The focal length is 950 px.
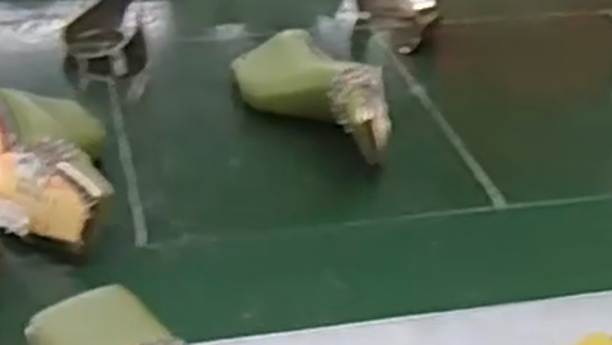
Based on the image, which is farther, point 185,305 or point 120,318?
point 185,305

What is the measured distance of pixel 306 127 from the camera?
38.61 inches

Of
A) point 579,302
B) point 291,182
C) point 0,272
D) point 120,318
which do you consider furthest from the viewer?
point 291,182

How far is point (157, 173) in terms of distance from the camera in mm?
830

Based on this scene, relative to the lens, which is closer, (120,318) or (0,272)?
(120,318)

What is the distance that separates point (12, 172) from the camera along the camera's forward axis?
0.731 meters

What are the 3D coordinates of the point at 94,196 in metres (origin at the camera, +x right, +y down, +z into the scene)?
(-0.156, 0.017, 0.698)

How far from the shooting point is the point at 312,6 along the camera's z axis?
1390 millimetres

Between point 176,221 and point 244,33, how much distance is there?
2.053 feet

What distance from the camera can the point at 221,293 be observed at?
71.6cm

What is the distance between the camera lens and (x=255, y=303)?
70.7 cm

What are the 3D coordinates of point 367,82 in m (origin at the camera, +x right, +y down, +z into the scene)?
(0.054, -0.078, 0.824)

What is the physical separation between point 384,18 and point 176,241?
1.464 ft

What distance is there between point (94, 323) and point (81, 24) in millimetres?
556

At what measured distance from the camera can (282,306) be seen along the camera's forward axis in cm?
70.6

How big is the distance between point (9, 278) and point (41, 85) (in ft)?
1.142

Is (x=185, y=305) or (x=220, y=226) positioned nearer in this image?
(x=185, y=305)

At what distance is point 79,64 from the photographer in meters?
0.994

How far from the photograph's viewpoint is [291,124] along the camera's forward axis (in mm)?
982

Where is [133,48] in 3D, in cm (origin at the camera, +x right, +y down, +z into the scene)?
(-18.0, -12.9, 98.2)

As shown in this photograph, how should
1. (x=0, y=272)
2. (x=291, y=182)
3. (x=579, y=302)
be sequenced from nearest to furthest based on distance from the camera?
1. (x=579, y=302)
2. (x=0, y=272)
3. (x=291, y=182)

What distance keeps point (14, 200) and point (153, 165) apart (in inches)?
5.58

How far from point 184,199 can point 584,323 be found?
1.149ft
